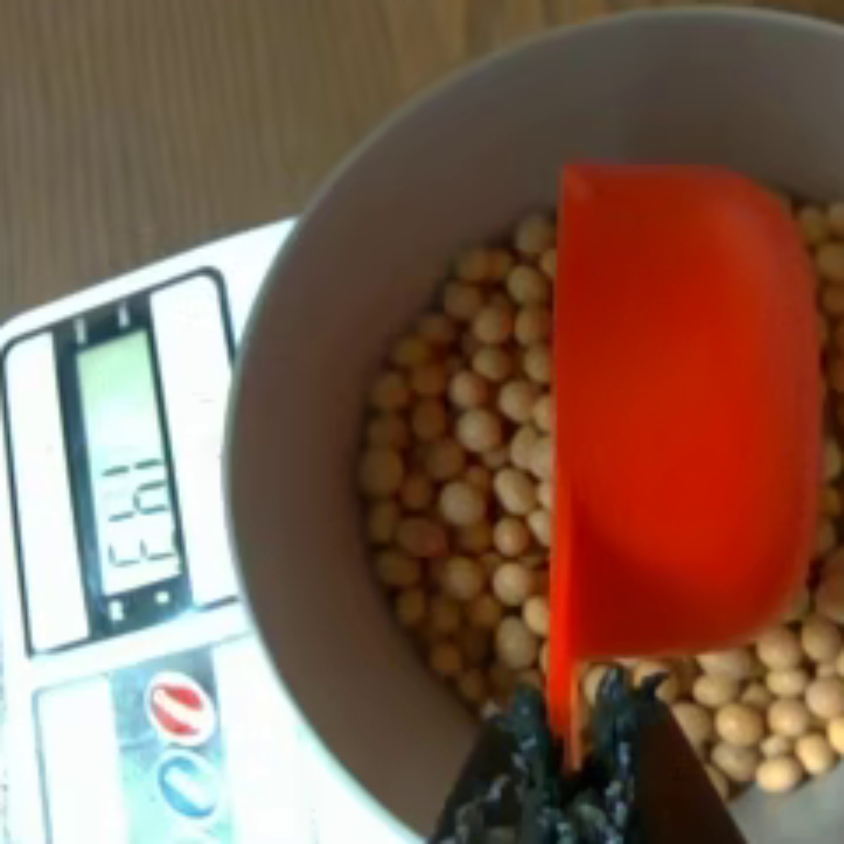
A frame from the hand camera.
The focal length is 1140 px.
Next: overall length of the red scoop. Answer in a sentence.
I'd say 57 millimeters.

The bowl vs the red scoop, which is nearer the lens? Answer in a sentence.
The red scoop is nearer the lens.

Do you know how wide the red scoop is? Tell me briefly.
Close to 30 millimeters.

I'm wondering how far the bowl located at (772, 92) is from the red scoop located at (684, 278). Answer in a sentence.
I get 51 millimeters.

